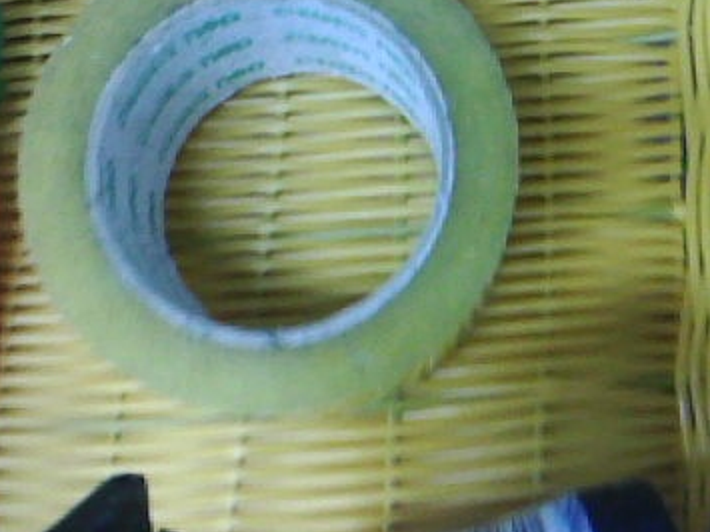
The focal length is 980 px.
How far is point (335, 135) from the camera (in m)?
0.272
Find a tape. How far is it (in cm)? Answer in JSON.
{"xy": [233, 11], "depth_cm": 23.0}
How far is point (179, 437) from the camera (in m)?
0.261
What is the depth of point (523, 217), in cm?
26.5
